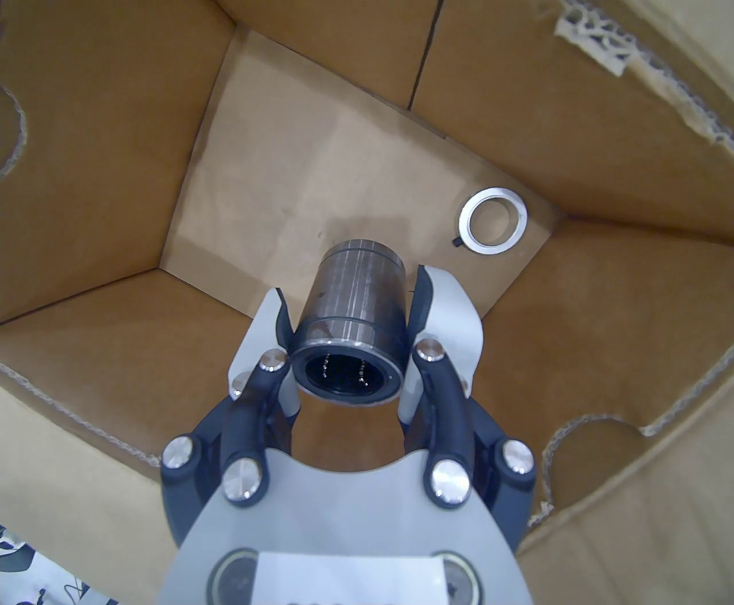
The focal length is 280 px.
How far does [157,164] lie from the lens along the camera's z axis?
0.19 m

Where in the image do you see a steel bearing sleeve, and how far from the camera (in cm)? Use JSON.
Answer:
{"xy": [352, 286], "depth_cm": 11.5}

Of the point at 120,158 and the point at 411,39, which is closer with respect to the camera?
the point at 411,39

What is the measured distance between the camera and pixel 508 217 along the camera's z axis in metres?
0.21

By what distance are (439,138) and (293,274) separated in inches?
6.38

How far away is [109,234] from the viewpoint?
185mm

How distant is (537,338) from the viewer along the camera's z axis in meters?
0.17

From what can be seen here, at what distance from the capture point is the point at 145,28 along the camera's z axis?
0.431 ft

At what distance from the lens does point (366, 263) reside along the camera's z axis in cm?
12.6

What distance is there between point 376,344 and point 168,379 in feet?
0.49

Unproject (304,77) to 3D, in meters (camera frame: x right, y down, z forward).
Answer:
(-0.037, -0.159, 0.195)

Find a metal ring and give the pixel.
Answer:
(492, 219)

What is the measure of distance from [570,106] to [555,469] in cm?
15.8

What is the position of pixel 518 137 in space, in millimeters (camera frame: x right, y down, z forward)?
(86, -82, 136)

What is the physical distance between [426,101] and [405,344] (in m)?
0.15

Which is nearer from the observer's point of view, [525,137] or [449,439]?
[449,439]

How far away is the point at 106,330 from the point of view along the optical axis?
0.17 metres

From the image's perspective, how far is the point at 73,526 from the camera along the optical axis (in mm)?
135
